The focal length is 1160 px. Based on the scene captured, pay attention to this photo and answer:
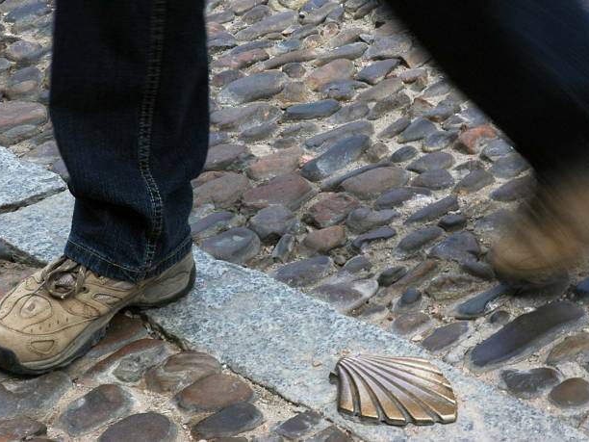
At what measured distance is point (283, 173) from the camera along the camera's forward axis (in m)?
3.17

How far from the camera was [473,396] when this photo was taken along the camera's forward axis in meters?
2.14

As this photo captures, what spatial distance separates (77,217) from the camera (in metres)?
2.33

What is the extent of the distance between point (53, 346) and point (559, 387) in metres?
0.98

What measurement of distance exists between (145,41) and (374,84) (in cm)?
177

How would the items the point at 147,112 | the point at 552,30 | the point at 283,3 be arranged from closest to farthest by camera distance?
the point at 552,30
the point at 147,112
the point at 283,3

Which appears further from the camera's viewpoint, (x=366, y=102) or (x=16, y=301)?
(x=366, y=102)

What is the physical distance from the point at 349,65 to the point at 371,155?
717 millimetres

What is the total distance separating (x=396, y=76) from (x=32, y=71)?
125 cm

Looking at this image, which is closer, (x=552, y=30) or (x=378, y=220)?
(x=552, y=30)

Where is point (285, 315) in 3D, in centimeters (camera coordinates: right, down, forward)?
(-2, 20, 244)

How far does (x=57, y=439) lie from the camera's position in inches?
82.6

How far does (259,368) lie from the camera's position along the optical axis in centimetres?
227

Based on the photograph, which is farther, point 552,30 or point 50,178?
point 50,178

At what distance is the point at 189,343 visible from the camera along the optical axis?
2.38 metres

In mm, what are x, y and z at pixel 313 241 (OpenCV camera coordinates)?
(45, 49, 2804)

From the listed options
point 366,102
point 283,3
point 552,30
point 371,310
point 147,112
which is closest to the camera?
point 552,30

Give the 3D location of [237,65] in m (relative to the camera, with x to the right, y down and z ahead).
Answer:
(-0.19, -0.53, 3.95)

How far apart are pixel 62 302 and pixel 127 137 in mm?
399

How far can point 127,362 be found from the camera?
2.33 metres

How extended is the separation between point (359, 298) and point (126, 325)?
51 cm

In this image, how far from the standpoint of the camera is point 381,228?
2.82m

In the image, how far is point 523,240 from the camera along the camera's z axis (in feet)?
6.70
